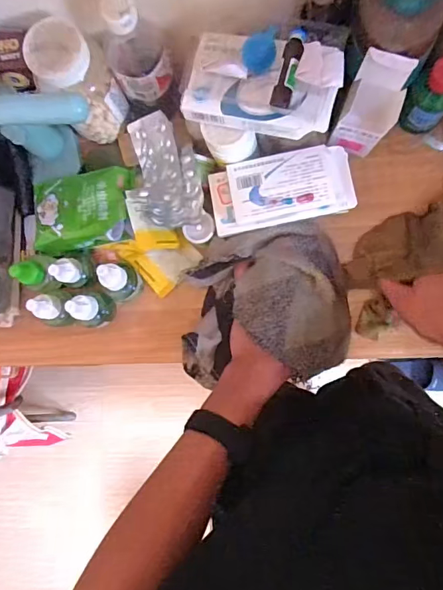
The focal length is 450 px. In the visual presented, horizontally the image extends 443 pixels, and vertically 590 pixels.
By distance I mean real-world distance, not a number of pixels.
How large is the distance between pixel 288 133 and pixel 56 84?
22.7cm

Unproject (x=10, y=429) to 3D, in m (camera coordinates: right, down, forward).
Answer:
(-0.544, 0.349, 1.157)

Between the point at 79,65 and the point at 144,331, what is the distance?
296mm

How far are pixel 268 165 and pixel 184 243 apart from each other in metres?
0.136

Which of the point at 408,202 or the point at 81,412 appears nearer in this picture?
the point at 408,202

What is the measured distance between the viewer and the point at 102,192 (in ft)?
1.647

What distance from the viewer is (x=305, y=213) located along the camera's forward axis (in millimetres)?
473

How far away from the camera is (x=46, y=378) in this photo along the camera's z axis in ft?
5.020

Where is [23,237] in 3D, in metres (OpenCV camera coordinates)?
(-0.250, -0.072, 0.565)

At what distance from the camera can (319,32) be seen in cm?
40.6

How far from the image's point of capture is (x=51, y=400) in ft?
5.056

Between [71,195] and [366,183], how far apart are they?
347 millimetres

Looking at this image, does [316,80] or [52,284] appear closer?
[316,80]

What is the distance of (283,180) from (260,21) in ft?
0.500

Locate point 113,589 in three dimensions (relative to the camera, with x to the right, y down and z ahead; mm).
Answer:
(-77, 211, 321)

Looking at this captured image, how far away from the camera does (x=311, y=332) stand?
474 millimetres

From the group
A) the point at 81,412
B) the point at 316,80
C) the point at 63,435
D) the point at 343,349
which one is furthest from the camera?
the point at 81,412

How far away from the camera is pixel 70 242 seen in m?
0.516

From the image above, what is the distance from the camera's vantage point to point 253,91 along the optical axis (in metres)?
0.414

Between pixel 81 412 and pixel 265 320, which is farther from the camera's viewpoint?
pixel 81 412

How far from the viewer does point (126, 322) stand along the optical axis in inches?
21.90

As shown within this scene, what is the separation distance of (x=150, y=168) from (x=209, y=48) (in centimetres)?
15.1

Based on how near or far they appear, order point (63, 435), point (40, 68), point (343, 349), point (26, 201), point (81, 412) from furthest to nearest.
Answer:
point (81, 412)
point (63, 435)
point (26, 201)
point (343, 349)
point (40, 68)
